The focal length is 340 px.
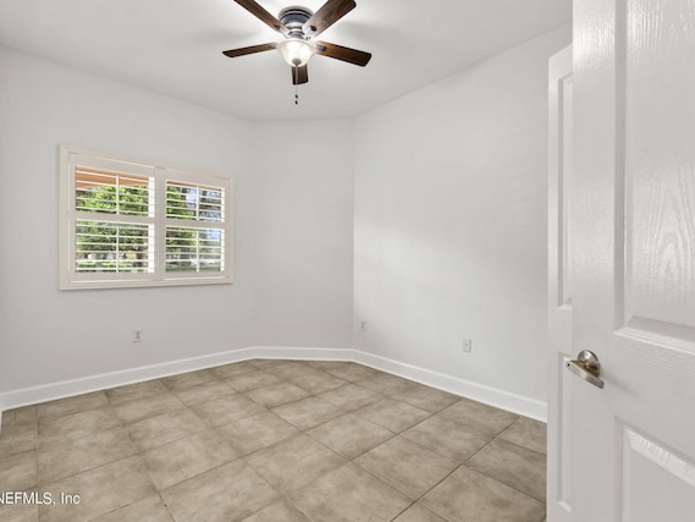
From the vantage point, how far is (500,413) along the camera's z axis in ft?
9.00

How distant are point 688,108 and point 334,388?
3.04 m

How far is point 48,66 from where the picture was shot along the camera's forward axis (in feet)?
9.23

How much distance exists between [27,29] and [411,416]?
13.4 feet

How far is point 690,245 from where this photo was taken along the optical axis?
0.64 meters

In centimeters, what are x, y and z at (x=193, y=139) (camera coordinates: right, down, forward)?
(-167, -131, 367)

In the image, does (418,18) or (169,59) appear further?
(169,59)

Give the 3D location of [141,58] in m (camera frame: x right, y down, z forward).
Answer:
(-1.74, -1.71, 2.83)

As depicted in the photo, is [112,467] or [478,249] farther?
[478,249]

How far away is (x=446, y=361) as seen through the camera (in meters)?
3.24

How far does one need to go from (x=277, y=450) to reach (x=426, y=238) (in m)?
2.23

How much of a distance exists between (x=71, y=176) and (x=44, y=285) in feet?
3.14

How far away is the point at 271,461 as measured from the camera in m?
2.01

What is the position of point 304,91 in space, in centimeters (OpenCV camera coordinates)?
(-43, -170, 343)

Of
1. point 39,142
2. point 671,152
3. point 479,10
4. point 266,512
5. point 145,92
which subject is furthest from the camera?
point 145,92

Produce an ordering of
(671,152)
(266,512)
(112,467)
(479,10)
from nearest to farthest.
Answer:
(671,152) → (266,512) → (112,467) → (479,10)

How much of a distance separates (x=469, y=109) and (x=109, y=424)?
3.80 metres

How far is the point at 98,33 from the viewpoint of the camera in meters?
2.52

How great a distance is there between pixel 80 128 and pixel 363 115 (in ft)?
9.19

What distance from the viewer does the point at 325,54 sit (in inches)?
96.8

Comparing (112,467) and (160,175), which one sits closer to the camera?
(112,467)

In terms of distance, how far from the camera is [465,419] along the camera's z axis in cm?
263

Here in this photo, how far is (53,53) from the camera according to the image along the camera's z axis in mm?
2735
